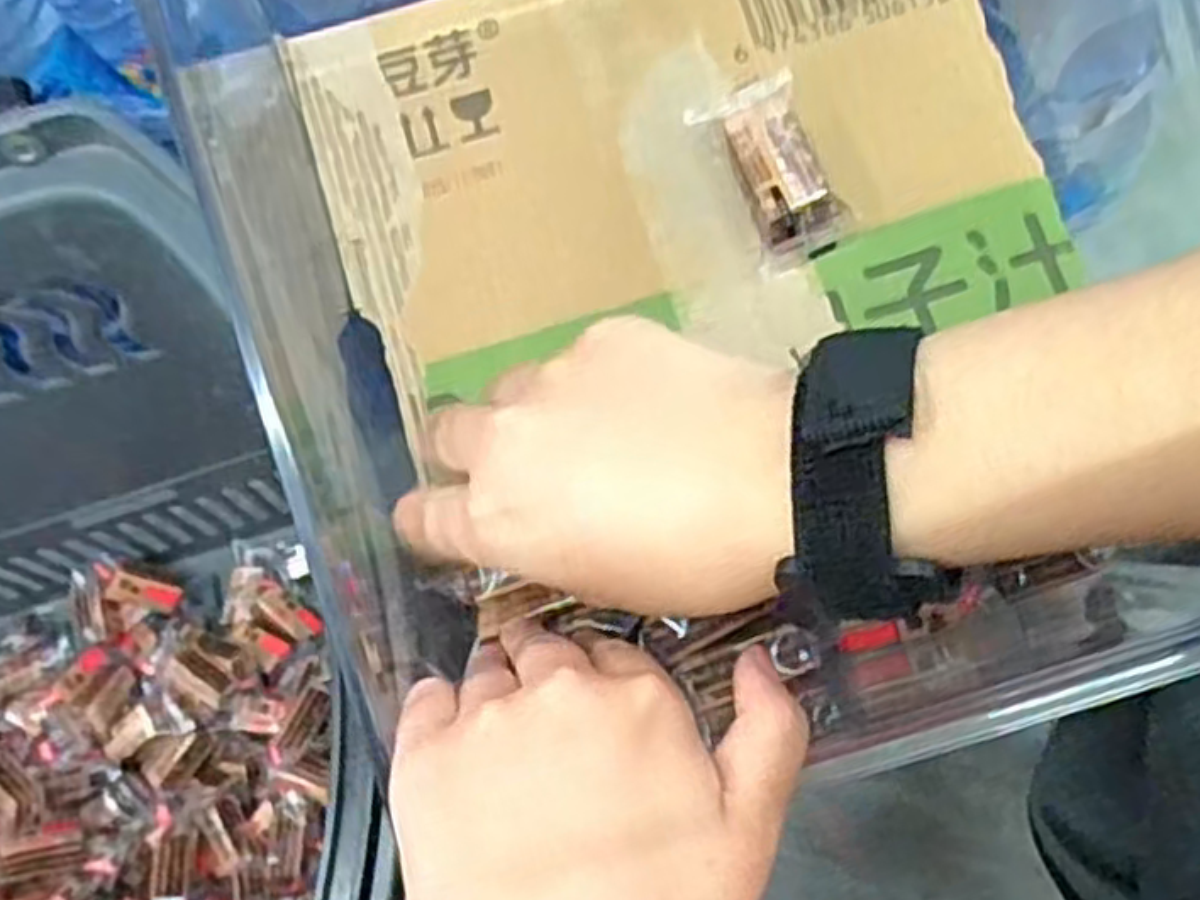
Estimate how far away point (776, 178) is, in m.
0.325
